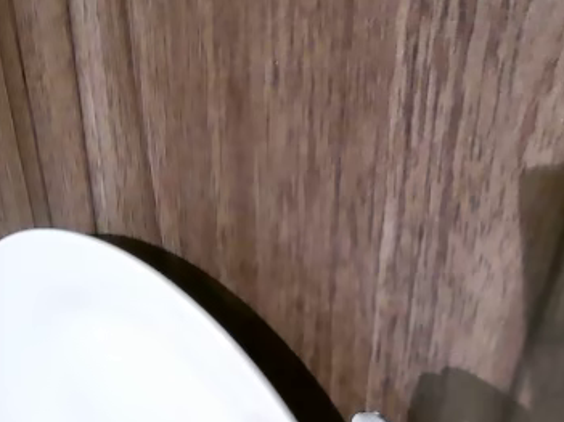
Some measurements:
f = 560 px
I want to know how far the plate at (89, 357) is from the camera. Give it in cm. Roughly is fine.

19 centimeters

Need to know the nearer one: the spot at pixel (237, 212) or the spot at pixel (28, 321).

the spot at pixel (237, 212)

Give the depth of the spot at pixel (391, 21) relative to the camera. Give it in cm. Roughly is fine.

10 centimeters

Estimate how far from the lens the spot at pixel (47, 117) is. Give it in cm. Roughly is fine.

17 centimeters

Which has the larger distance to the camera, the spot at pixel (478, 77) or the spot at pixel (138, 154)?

the spot at pixel (138, 154)

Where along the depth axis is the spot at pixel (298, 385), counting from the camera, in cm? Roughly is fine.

14 centimeters

